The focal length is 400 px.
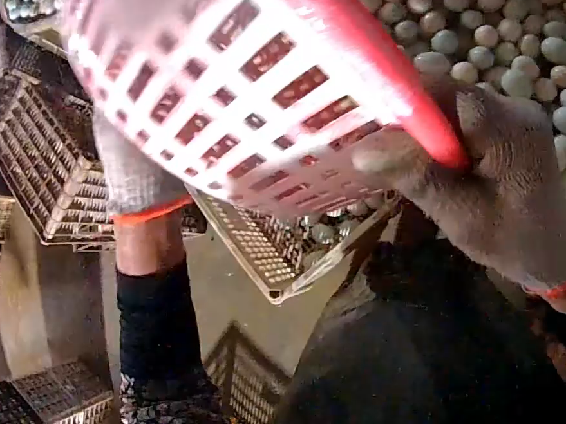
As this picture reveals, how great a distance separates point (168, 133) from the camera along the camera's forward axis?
0.557 ft

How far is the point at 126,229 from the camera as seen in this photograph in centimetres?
27.3

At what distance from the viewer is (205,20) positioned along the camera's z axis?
0.410 ft

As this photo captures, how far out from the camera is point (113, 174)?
0.253 meters

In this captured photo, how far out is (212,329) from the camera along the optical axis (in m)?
1.463

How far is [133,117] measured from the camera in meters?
0.169

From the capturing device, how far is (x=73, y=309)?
1636 millimetres

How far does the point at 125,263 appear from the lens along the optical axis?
0.917 feet
